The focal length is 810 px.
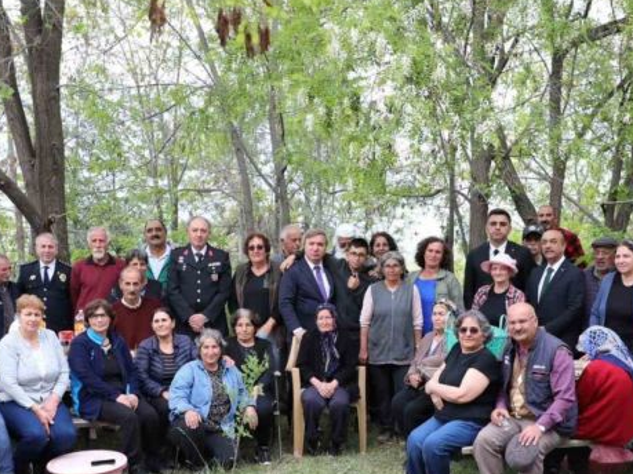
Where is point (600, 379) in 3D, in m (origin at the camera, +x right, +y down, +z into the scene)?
(1.85, 0.93, 5.23)

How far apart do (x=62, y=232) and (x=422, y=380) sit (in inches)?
179

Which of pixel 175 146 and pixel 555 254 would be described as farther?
pixel 175 146

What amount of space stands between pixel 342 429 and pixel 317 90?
3.23 m

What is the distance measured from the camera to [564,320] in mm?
6384

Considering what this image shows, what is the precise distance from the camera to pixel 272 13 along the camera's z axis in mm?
6380

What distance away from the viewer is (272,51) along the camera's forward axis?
30.3 feet

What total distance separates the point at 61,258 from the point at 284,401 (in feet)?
10.2

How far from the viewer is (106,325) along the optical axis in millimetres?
6239

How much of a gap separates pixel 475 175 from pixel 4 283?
4670 millimetres

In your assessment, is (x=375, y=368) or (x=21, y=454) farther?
(x=375, y=368)

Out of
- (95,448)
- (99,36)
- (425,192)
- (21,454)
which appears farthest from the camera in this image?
(99,36)

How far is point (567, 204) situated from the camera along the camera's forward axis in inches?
479

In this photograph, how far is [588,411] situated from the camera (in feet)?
17.3

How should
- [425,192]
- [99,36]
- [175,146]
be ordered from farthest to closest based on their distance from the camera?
[99,36], [175,146], [425,192]

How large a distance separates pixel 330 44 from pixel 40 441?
421 cm

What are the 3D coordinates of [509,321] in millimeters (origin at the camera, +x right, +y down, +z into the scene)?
(1234, 542, 5140)

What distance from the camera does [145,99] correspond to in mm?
13058

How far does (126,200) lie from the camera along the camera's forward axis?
42.1ft

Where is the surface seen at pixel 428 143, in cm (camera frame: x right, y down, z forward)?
(103, -86, 745)

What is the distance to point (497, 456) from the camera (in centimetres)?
507

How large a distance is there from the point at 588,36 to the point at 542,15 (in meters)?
0.55

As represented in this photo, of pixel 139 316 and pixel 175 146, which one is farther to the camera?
pixel 175 146
